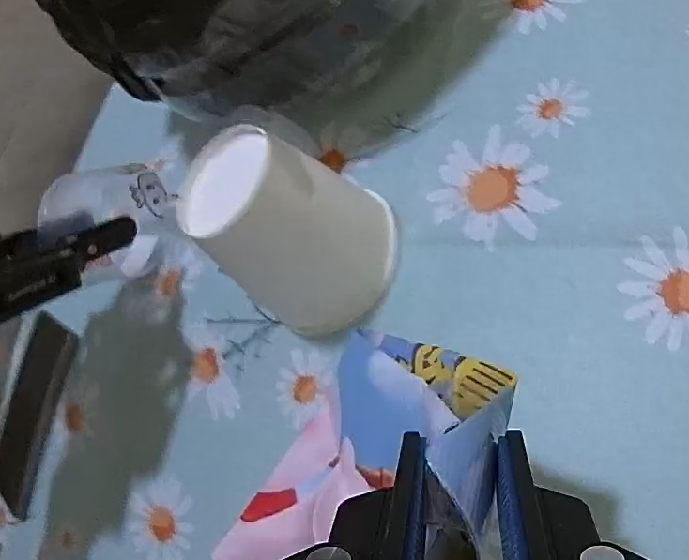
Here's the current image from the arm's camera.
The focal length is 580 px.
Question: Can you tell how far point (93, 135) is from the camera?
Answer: Point (93, 135) sits about 547 millimeters away.

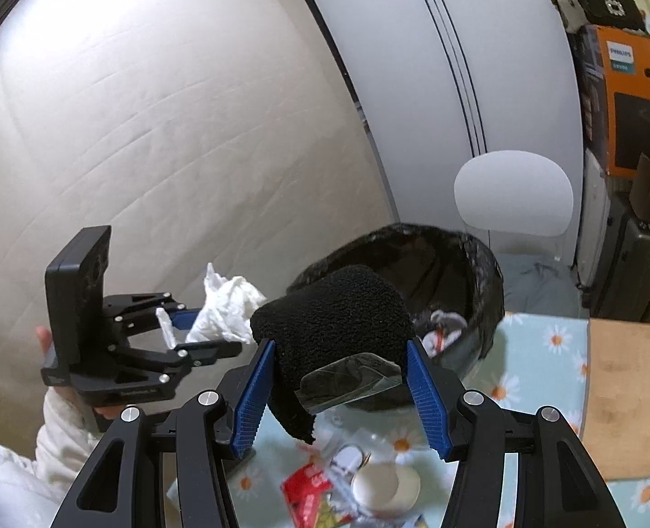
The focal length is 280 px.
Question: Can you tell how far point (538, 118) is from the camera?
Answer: Point (538, 118) sits about 761 millimeters away.

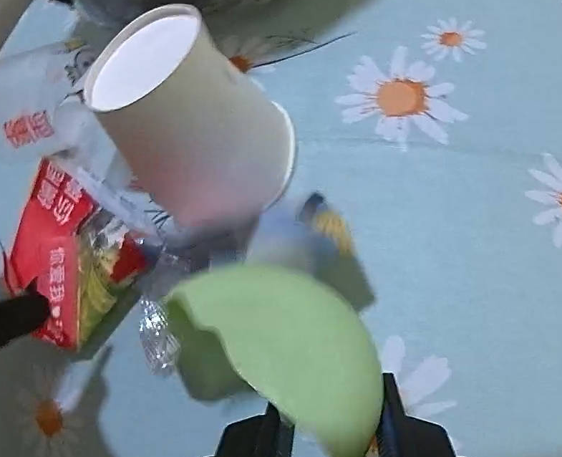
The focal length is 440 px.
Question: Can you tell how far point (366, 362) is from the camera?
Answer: Point (366, 362) sits about 104 millimeters away.

